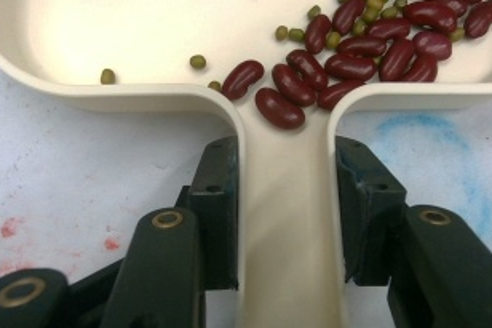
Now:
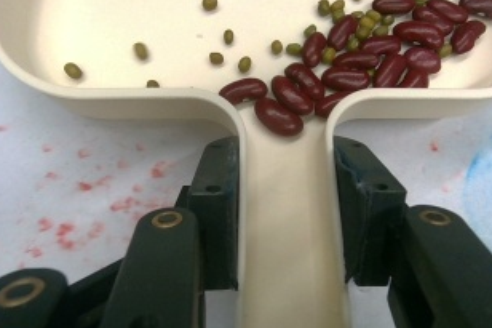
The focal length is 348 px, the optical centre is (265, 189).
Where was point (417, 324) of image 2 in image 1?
on the gripper
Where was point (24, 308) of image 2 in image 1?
on the gripper
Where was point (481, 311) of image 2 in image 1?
on the gripper
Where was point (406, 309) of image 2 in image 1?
on the gripper
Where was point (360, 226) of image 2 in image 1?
on the gripper
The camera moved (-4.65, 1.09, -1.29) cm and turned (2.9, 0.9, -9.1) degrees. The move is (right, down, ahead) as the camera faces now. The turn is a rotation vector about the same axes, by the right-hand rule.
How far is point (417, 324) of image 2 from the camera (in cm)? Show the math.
Same point in image 1: it moves with the camera, so can't triangulate
Estimated depth ≈ 6.4 cm
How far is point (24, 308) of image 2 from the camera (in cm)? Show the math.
Same point in image 1: it moves with the camera, so can't triangulate
Estimated depth ≈ 4.6 cm
